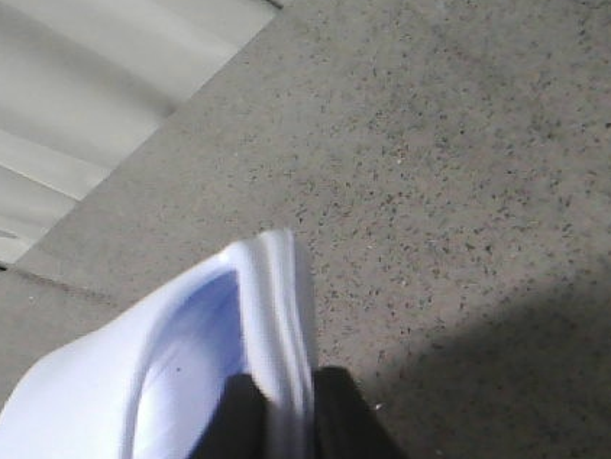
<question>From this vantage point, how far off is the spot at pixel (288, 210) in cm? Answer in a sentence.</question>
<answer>It's roughly 47.3 centimeters from the lens.</answer>
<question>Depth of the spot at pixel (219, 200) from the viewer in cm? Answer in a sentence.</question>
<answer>It's about 55.8 centimeters away.</answer>
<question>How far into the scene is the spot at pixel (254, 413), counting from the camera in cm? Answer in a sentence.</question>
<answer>That's 9.7 centimeters.</answer>
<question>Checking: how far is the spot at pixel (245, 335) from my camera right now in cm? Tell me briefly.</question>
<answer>Maybe 11.8 centimeters.</answer>
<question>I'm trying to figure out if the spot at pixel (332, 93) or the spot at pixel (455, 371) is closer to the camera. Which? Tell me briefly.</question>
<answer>Should be the spot at pixel (455, 371).</answer>
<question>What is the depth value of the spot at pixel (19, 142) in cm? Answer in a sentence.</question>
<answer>The camera is 73.3 centimeters from the spot at pixel (19, 142).</answer>
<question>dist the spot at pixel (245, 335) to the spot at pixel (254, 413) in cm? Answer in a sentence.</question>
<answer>That's roughly 2.3 centimeters.</answer>
